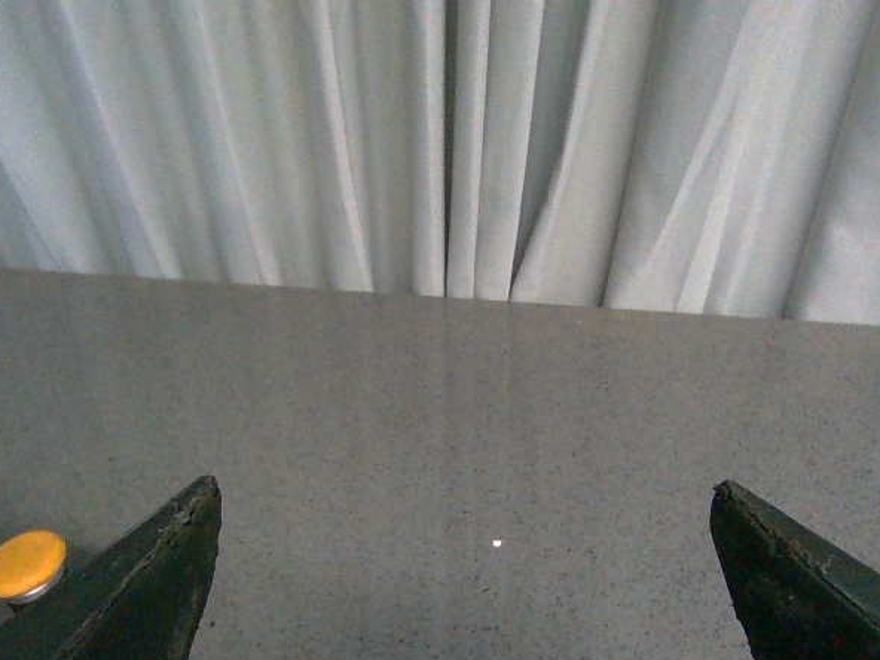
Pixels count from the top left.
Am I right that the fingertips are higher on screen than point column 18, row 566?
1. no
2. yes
2
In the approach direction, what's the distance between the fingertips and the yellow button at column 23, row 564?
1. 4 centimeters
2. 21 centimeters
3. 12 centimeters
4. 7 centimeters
3
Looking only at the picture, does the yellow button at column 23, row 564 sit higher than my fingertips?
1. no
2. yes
1
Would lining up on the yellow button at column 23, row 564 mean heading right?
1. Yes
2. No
2
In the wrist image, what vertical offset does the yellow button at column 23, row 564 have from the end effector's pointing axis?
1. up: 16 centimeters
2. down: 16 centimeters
2
